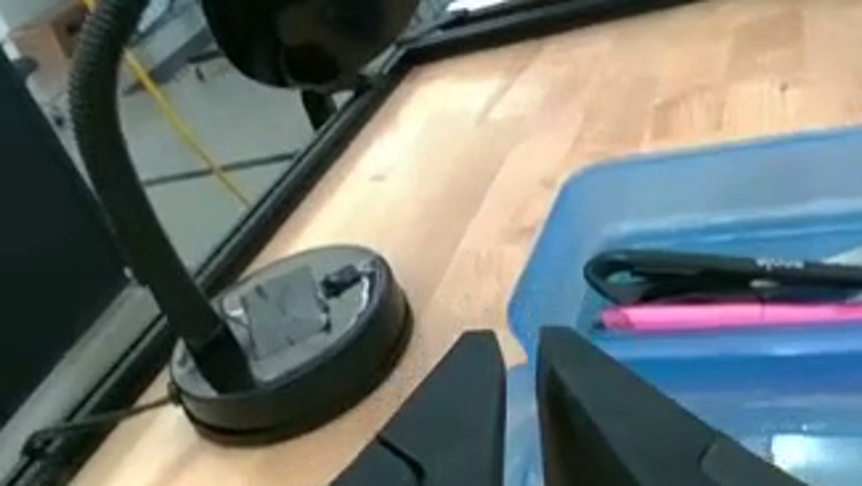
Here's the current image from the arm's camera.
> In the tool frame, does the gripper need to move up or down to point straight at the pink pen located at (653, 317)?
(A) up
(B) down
B
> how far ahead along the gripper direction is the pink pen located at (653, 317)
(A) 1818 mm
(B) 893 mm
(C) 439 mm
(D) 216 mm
D
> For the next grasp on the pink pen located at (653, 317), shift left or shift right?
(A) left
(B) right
B
